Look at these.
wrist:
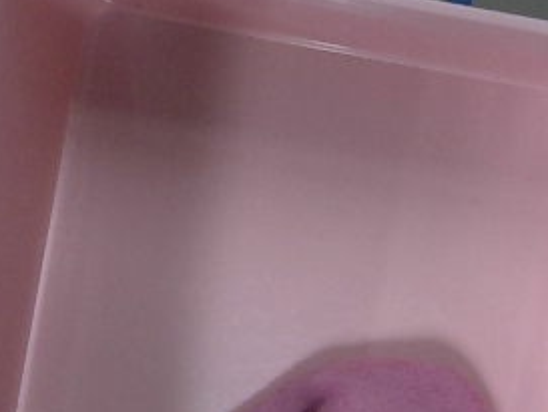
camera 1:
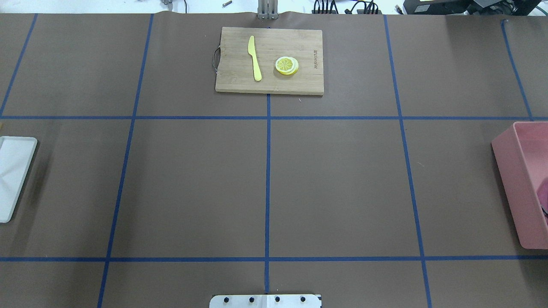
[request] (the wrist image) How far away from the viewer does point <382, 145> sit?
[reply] 376mm
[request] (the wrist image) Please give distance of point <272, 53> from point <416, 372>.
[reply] 141mm
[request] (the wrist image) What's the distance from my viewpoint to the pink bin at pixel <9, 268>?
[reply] 347mm
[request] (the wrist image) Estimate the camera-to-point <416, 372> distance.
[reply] 377mm
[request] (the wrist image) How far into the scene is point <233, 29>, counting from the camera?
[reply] 369mm
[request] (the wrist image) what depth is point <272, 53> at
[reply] 373mm
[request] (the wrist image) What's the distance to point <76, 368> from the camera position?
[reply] 388mm
